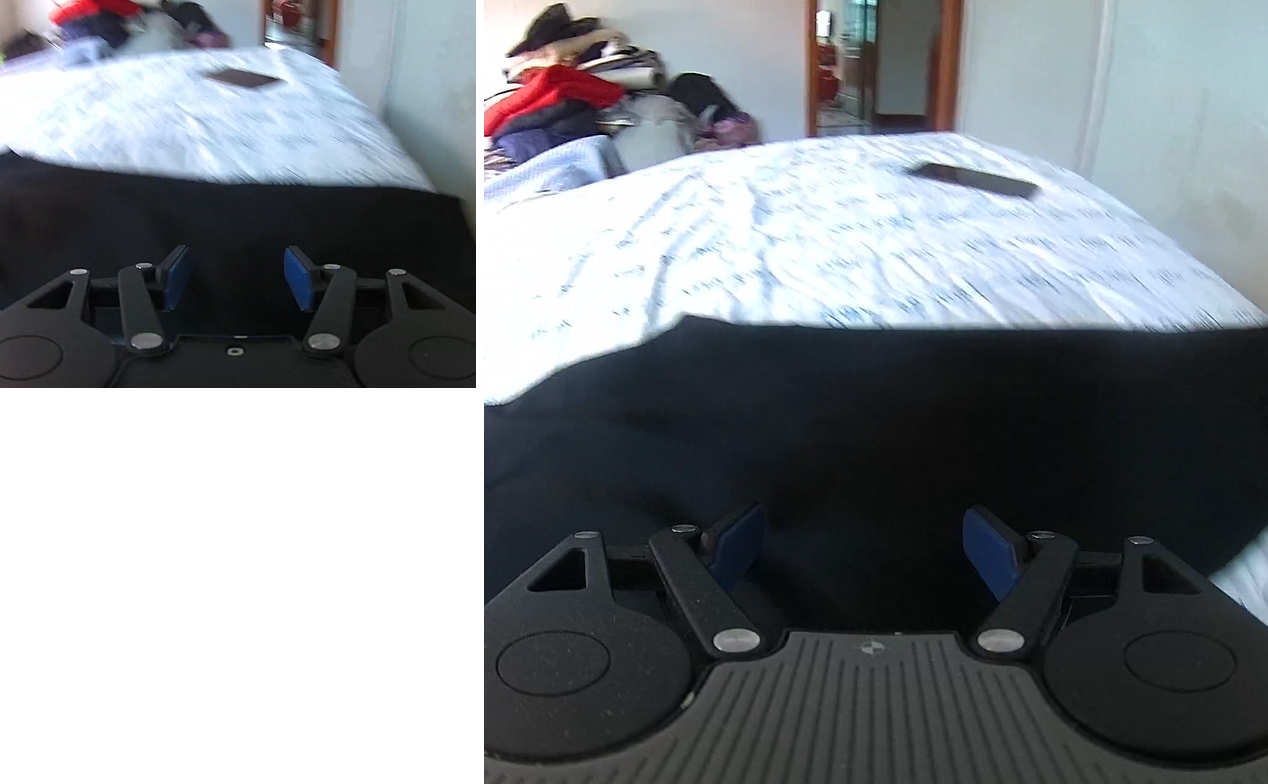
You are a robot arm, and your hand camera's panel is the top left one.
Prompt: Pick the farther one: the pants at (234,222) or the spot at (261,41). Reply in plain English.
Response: Between the pants at (234,222) and the spot at (261,41), the one lying at greater depth is the spot at (261,41).

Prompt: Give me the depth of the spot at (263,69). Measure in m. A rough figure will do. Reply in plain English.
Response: Measured from the camera, the spot at (263,69) is 0.58 metres away.

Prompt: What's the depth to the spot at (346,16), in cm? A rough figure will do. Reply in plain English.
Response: From where the picture was taken, the spot at (346,16) is about 124 centimetres away.

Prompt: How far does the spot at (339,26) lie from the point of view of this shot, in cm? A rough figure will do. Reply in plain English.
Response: The spot at (339,26) appears at a camera distance of 136 centimetres.

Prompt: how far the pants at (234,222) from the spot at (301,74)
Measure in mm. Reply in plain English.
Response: distance from the pants at (234,222) to the spot at (301,74) is roughly 413 millimetres

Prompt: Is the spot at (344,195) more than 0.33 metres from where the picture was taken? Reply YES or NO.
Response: NO

